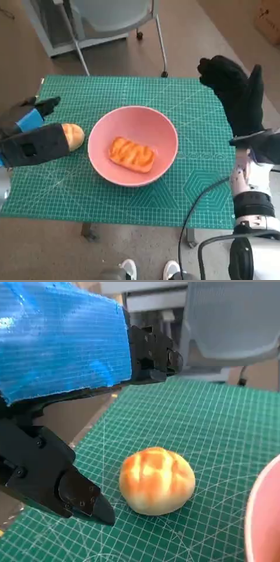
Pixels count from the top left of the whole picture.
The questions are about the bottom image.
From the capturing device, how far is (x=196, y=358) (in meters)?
0.881

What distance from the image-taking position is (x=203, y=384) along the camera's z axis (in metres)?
0.391

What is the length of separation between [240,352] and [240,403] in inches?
23.30

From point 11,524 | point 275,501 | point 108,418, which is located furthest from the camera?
point 108,418

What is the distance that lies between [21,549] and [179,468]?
0.177 meters

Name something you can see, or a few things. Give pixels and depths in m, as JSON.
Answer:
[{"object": "round bun", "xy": [156, 481], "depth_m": 0.214}]

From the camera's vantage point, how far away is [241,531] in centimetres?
21.6

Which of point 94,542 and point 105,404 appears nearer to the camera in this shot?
point 94,542

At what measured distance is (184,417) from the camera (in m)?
0.338

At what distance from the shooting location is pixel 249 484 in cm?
25.1

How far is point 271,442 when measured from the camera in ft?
0.951

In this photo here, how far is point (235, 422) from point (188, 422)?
0.064 m

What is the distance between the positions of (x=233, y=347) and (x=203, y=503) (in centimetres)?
74.5

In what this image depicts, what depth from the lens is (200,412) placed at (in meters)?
0.341

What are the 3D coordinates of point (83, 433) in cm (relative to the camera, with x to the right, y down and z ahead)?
(-8.4, 1.7, 33.5)

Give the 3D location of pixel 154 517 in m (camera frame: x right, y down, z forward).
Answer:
(0.014, 0.098, 0.233)

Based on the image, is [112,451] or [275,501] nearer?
[275,501]

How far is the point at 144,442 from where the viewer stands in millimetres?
310
